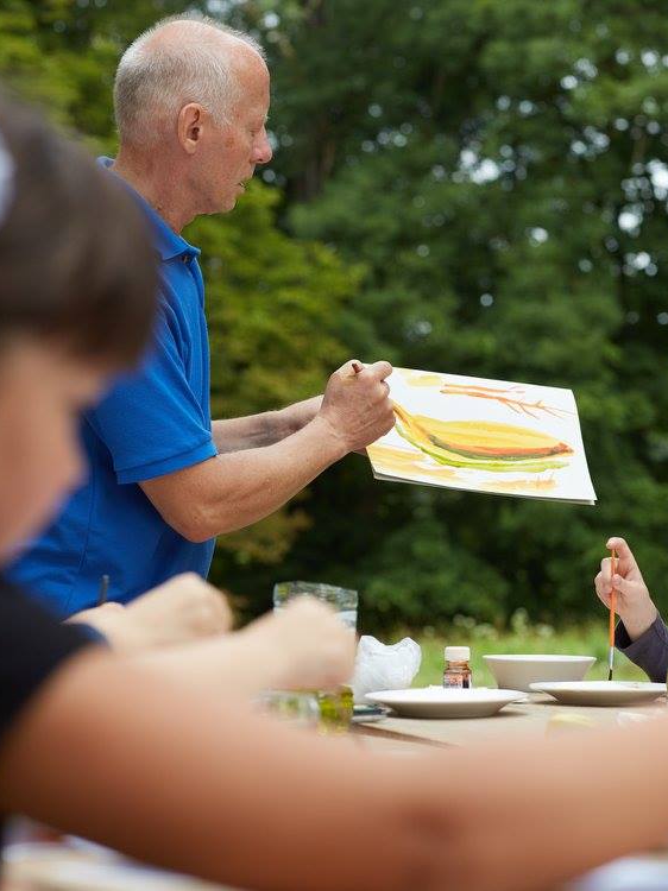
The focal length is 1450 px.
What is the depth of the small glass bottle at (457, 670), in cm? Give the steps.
Opposite edges: (457, 645), (457, 688)
True size: about 9.5 cm
Size in pixels = 688 - 645 = 43 px
Depth = focal length * true size / size in pixels = 1450 * 9.5 / 43 = 320.3 cm
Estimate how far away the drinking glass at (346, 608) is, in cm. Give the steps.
Opposite edges: (317, 582), (309, 720)
True size: about 23.9 cm
Size in pixels = sqrt((317 - 309)^2 + (720 - 582)^2) = 138 px
Depth = focal length * true size / size in pixels = 1450 * 23.9 / 138 = 251.1 cm
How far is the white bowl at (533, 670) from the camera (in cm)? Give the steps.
Opposite edges: (484, 663), (595, 663)
True size: about 26.0 cm
Size in pixels = 595 - 484 = 111 px
Depth = focal length * true size / size in pixels = 1450 * 26.0 / 111 = 339.6 cm
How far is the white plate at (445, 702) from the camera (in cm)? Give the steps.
Opposite edges: (365, 697), (525, 697)
True size: about 30.5 cm
Size in pixels = 525 - 365 = 160 px
Depth = focal length * true size / size in pixels = 1450 * 30.5 / 160 = 276.4 cm
